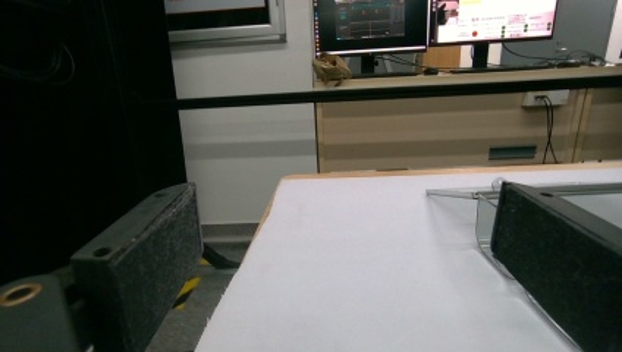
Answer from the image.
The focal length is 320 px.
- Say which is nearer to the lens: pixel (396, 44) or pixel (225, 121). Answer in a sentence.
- When pixel (396, 44) and pixel (225, 121) are compared by distance to the camera, the closer is pixel (225, 121).
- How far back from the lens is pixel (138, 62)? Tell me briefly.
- The distance between the lens and pixel (138, 62) is 4 feet.
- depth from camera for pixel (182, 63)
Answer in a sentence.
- The estimated depth of pixel (182, 63) from the camera is 4 feet.
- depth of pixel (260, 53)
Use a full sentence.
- The distance between the camera and pixel (260, 53) comes out to 4 feet.
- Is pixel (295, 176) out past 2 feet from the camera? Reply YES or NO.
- NO.
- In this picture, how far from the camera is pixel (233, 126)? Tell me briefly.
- Pixel (233, 126) has a depth from the camera of 5 feet.
